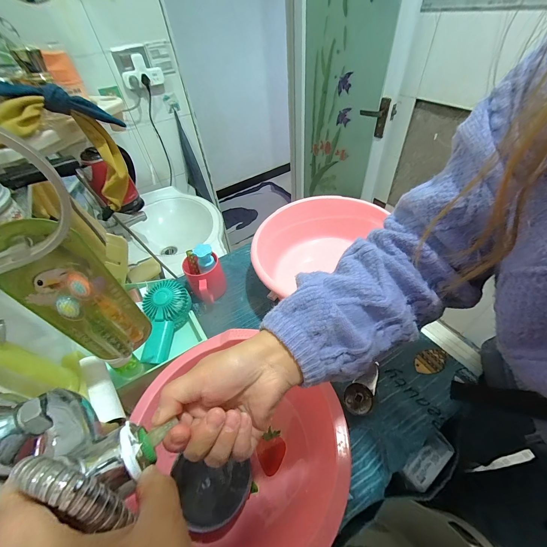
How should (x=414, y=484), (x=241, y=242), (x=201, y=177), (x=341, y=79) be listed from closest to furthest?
(x=414, y=484), (x=341, y=79), (x=201, y=177), (x=241, y=242)

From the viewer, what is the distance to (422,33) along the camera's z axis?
864 mm

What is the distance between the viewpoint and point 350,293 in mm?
240

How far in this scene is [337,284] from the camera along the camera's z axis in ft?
0.813

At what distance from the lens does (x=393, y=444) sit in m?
0.395

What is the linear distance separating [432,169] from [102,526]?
55.12 inches

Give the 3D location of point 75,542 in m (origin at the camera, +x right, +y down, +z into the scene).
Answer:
(-0.089, 0.121, 0.114)

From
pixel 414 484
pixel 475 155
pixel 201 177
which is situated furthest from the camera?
pixel 201 177

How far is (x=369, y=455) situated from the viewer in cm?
39.0

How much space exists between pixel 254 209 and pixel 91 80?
1550 millimetres

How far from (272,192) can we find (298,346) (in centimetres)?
244.5

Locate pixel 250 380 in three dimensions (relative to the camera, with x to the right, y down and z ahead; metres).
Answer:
(-0.018, 0.087, 0.206)

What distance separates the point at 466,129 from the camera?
0.704 ft

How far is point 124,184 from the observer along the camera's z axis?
1.187 feet

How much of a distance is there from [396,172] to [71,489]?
139.7 cm

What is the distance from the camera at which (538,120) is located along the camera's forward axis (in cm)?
16.7

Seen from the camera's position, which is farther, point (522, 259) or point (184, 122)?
point (184, 122)

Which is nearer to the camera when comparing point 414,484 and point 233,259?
point 414,484

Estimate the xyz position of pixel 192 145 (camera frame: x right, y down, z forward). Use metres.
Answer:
(-0.388, -0.608, 1.204)

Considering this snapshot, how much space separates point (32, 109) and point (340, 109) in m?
1.232

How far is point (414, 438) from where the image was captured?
39.8 cm

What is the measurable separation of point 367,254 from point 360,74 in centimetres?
118.1

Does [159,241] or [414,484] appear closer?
[414,484]
